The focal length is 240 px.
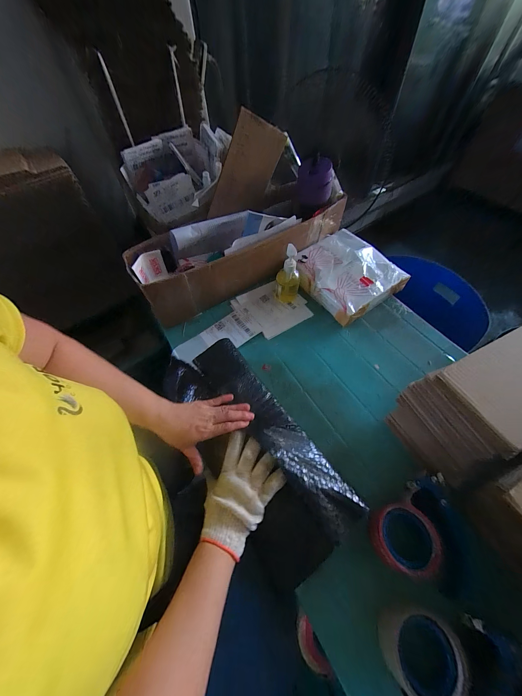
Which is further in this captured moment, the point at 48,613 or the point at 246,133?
the point at 246,133

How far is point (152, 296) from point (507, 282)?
228.5 cm

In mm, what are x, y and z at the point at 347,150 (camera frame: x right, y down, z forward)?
(417, -946, 1139)

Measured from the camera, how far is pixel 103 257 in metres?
0.765

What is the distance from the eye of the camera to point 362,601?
359mm

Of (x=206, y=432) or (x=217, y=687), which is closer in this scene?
(x=206, y=432)

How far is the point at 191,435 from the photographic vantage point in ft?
1.189

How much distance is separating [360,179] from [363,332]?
49.23 inches

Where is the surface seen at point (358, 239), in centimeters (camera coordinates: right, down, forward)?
(27.6, -30.6, 67.2)

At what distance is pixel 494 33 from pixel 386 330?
1.831m

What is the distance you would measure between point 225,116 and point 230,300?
808 mm

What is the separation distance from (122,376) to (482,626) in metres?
0.585

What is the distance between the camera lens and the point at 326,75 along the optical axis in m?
0.721

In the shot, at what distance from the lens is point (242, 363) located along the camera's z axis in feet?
1.572

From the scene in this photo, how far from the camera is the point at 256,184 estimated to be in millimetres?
589

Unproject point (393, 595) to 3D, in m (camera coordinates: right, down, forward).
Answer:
(0.196, 0.367, 0.352)

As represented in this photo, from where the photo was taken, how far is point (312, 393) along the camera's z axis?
0.527 metres

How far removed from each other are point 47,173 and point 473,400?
951mm

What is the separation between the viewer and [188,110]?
604 mm

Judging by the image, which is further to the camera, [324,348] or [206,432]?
[324,348]

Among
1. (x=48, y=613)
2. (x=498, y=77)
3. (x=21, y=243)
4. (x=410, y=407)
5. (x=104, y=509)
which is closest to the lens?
(x=48, y=613)

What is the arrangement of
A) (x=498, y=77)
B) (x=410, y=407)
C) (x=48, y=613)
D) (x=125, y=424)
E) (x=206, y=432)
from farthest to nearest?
1. (x=498, y=77)
2. (x=410, y=407)
3. (x=206, y=432)
4. (x=125, y=424)
5. (x=48, y=613)

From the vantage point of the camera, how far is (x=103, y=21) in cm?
46.6
